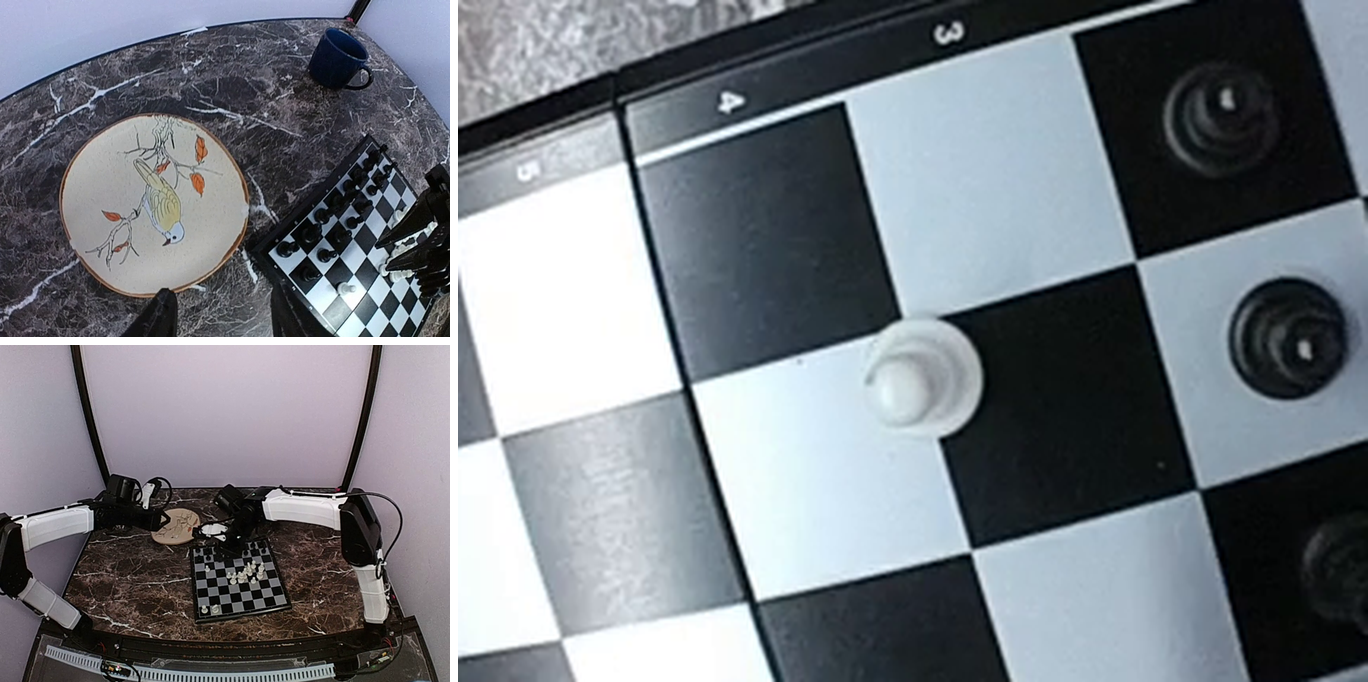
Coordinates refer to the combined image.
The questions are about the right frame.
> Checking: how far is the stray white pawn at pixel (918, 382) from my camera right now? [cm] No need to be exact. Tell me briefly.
The camera is separated from the stray white pawn at pixel (918, 382) by 14 centimetres.
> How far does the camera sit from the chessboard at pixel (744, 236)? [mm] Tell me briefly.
Measured from the camera, the chessboard at pixel (744, 236) is 145 millimetres away.
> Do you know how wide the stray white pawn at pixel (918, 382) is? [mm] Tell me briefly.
The estimated width of the stray white pawn at pixel (918, 382) is 15 millimetres.
